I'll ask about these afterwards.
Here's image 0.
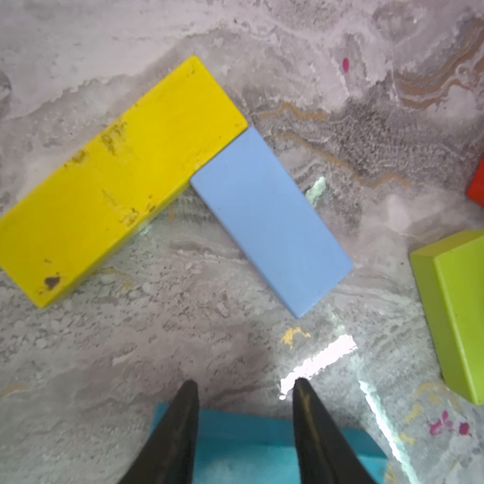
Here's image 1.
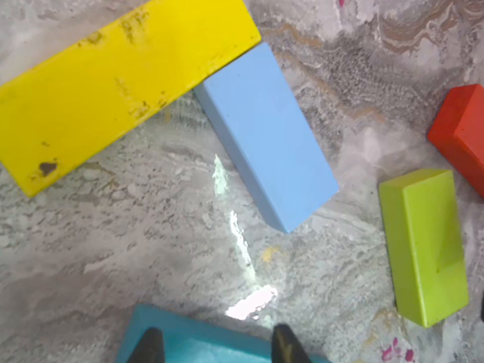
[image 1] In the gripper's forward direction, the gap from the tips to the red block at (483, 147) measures 8.0 cm.
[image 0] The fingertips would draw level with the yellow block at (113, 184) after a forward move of 2.4 cm.
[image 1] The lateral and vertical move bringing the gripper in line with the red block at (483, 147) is 12.6 cm to the right and 1.9 cm up.
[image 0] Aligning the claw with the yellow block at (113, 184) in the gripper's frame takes 4.3 cm to the left and 6.3 cm up.
